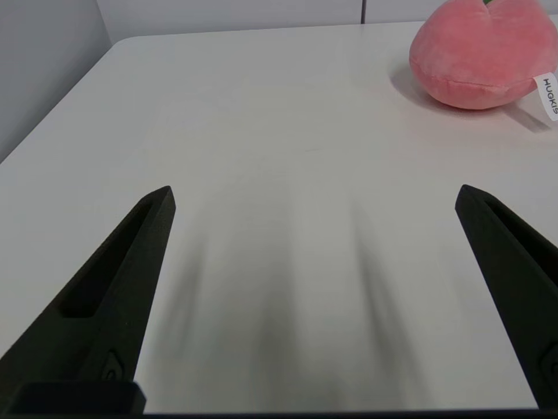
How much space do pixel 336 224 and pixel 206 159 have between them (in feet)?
0.435

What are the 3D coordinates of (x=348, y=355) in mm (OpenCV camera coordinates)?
(35, 73, 184)

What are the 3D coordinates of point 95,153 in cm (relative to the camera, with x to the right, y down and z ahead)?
(-16.4, -5.0, 34.0)

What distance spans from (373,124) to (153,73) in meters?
0.290

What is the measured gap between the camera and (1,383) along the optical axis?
0.205 ft

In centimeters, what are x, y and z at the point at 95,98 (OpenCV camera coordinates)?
(-20.7, -12.6, 43.0)

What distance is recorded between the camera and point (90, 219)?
0.275 metres

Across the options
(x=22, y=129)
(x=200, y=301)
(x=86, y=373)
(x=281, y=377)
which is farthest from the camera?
(x=22, y=129)

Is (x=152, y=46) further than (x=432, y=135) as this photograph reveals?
Yes

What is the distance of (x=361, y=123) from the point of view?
13.77 inches

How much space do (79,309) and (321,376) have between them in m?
0.130

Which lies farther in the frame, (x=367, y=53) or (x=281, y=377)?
(x=367, y=53)

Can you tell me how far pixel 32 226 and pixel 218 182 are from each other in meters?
0.136

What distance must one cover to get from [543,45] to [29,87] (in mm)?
492

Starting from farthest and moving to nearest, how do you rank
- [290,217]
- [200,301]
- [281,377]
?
[290,217], [200,301], [281,377]

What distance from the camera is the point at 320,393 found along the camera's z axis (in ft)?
0.562

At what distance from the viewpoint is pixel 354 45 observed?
1.668 feet

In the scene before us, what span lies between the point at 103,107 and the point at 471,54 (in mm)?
366

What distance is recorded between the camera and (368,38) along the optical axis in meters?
0.525

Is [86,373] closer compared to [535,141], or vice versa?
[86,373]

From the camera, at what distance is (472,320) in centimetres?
19.3

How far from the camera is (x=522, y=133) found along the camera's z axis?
1.056 feet

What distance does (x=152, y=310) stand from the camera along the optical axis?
21.3 centimetres
